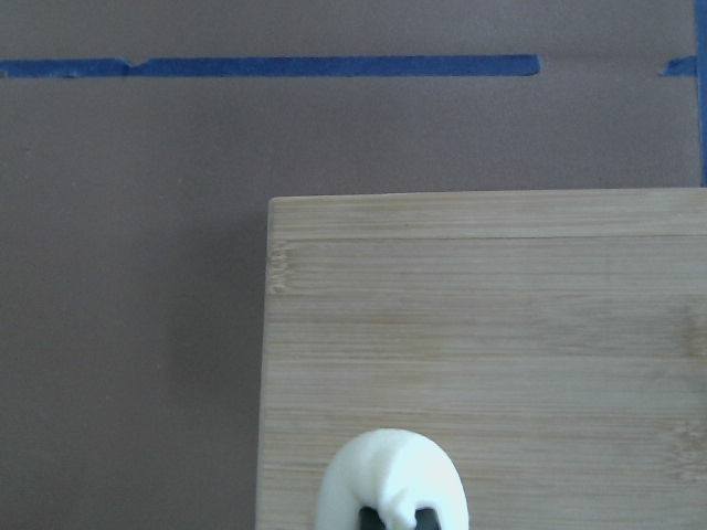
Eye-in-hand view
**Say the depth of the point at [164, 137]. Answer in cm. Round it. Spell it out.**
Twenty-five centimetres.

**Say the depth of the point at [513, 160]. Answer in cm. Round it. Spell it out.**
Twenty-three centimetres.

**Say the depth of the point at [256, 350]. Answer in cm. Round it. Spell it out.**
Twenty-three centimetres.

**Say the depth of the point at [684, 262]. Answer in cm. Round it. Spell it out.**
Twenty centimetres.

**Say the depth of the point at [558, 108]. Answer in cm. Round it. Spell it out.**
Twenty-three centimetres.

